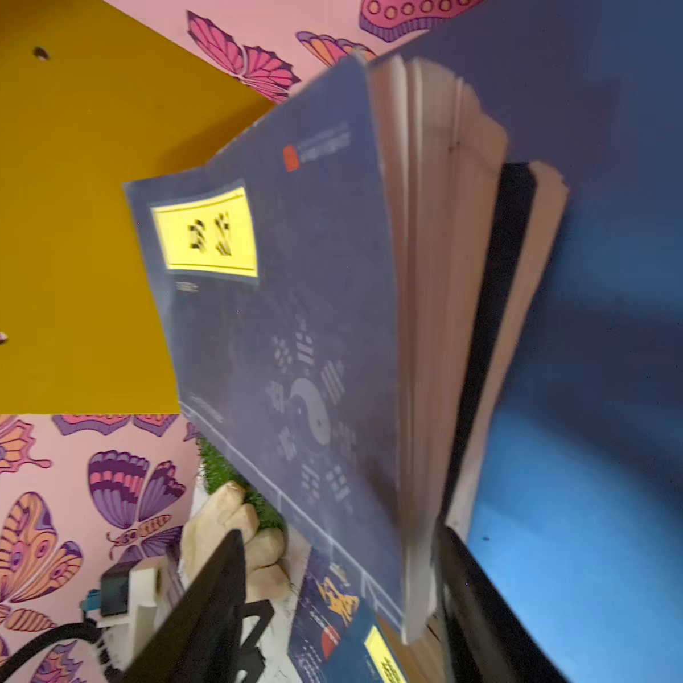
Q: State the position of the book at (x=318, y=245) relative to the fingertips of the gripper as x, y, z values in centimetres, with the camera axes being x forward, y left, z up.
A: [0.6, 0.4, 7.2]
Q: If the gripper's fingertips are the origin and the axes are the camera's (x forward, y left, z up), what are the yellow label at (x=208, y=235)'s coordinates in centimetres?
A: [6.2, 5.1, 8.7]
